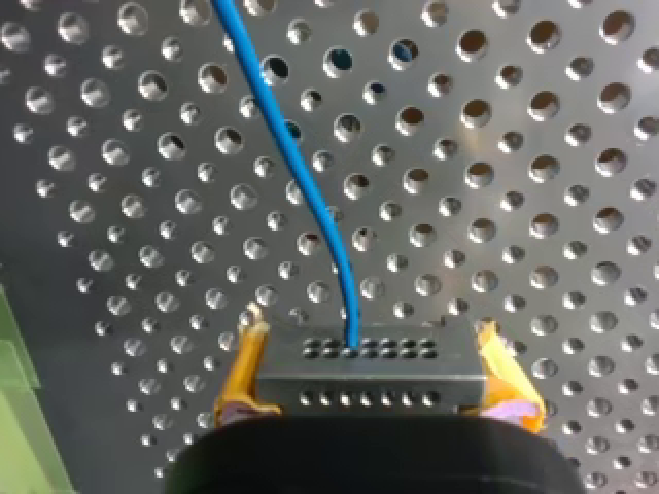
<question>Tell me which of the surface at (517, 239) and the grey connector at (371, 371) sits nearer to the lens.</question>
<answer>the grey connector at (371, 371)</answer>
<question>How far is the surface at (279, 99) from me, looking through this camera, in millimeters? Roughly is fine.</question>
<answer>around 198 mm</answer>
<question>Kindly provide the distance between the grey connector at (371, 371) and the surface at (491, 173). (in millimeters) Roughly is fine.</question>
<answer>around 111 mm</answer>
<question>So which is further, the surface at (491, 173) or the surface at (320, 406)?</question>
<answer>the surface at (491, 173)</answer>
